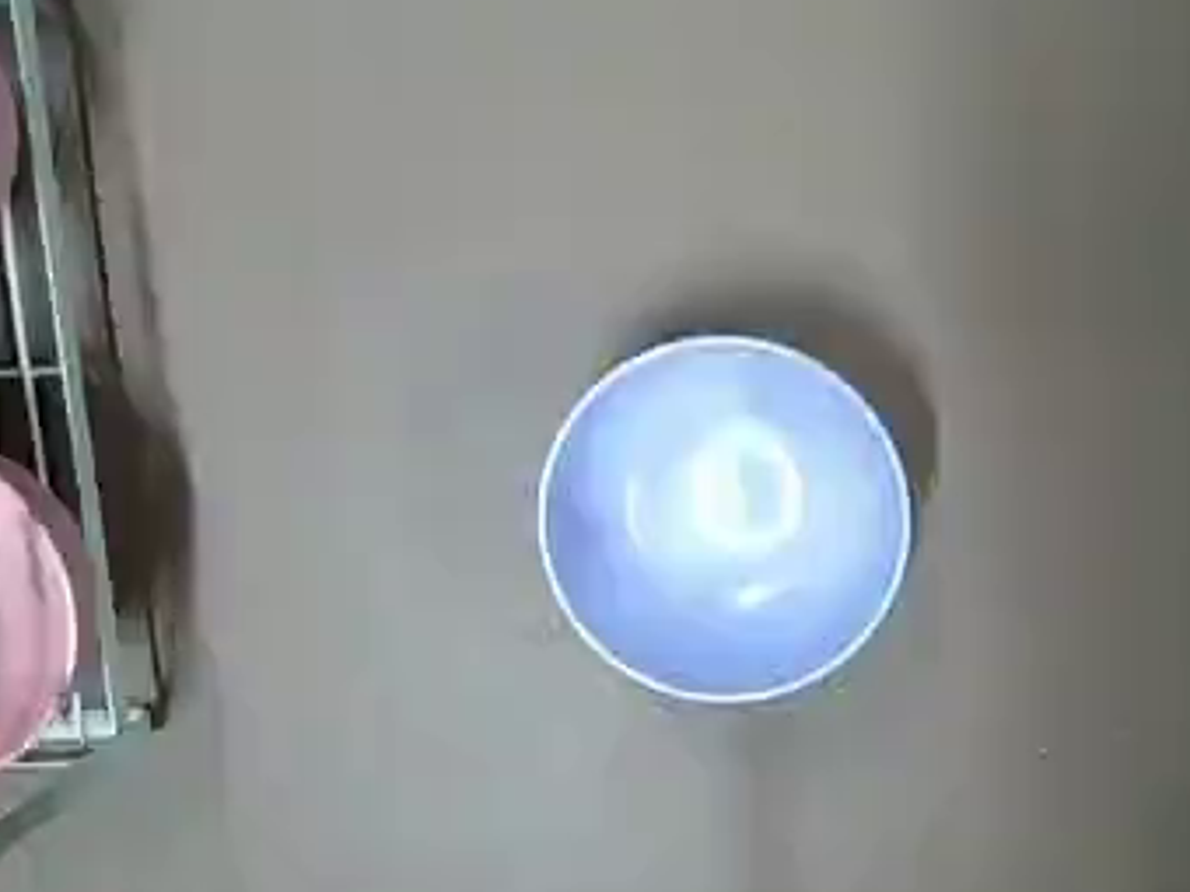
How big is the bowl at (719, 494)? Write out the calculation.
True span ≈ 13.9 cm
Edges: (540, 519), (911, 519)
Span in the image = 911 - 540 = 371 px
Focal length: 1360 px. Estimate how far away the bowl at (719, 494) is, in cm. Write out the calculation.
Distance from the camera = focal length × true span / span in the image = 1360 × 13.9 / 371 = 51.0 cm
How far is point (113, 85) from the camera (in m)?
0.522
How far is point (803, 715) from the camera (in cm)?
56.2
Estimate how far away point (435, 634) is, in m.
0.560
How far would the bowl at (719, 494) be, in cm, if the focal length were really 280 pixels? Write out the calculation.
Distance from the camera = focal length × true span / span in the image = 280 × 13.9 / 371 = 10.5 cm
